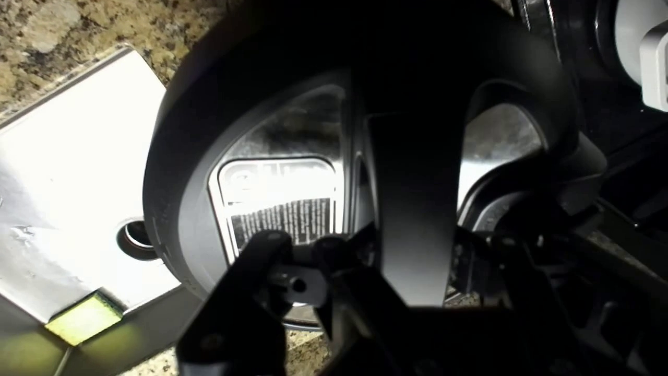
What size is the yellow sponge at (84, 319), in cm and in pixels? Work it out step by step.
Physical span ≈ 12.8 cm
Opposite edges: (57, 335), (112, 303)
Span in the image = √((112 - 57)² + (335 - 303)²) = 64 px
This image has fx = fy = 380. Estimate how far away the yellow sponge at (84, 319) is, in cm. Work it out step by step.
Depth = focal length × physical span / span in the image = 380 × 12.8 / 64 = 76.0 cm
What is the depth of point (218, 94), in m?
0.184
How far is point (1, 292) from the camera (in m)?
0.696
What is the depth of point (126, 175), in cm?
63.7
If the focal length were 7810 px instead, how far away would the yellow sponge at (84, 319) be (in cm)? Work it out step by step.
Depth = focal length × physical span / span in the image = 7810 × 12.8 / 64 = 1562.0 cm
